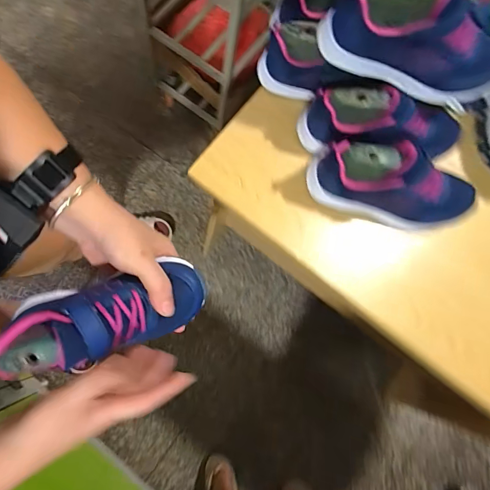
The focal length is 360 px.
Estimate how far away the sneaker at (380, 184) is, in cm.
45.0
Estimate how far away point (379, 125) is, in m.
0.434
